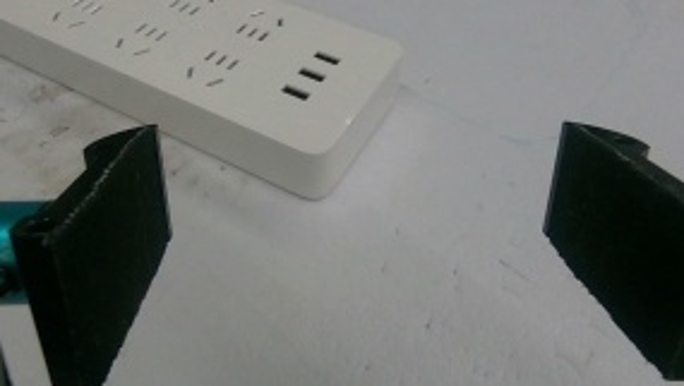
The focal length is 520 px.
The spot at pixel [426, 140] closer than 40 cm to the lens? Yes
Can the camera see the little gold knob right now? No
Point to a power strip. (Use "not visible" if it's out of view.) [181, 46]
